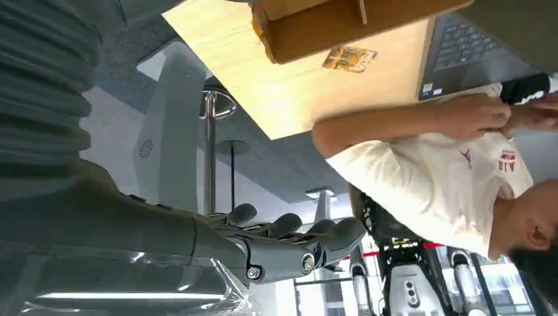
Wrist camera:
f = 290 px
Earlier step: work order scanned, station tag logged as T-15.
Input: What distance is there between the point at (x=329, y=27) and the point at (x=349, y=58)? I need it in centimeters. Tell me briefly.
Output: Around 22.6 centimeters.
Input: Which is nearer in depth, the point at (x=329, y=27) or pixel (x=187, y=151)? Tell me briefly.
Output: Looks like the point at (x=329, y=27).
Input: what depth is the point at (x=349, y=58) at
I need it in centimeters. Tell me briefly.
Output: 50.1 centimeters, roughly.
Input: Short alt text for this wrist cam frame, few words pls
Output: Robot hand near person at laptop desk
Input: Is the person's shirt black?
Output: No, the shirt is white.
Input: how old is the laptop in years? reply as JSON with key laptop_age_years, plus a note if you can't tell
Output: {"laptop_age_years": null, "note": "can't tell the laptop's age from a photo"}
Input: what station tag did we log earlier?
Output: The station tag logged earlier was T-15.
